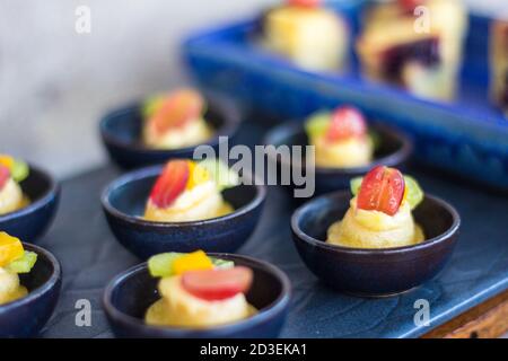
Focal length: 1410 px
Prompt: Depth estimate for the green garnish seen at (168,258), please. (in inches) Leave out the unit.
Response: 24.0

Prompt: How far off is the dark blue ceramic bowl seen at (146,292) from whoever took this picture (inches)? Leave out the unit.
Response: 24.3

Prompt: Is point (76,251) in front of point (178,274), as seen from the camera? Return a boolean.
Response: false

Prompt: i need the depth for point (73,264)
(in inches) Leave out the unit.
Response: 27.5

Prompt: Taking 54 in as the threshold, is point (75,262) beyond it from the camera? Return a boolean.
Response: false

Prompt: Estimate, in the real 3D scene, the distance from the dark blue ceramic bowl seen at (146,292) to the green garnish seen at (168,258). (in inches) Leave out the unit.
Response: 0.8

